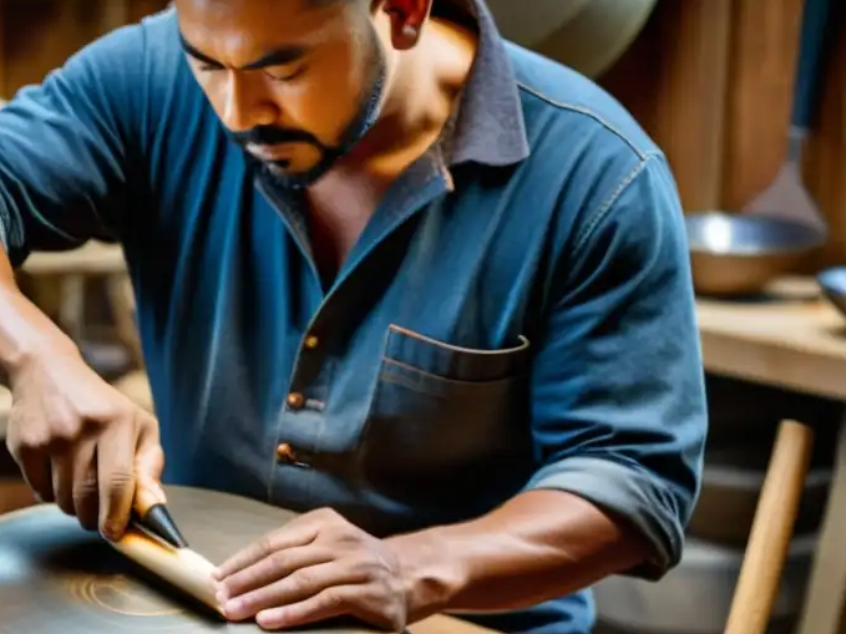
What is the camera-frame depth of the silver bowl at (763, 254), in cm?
378.5
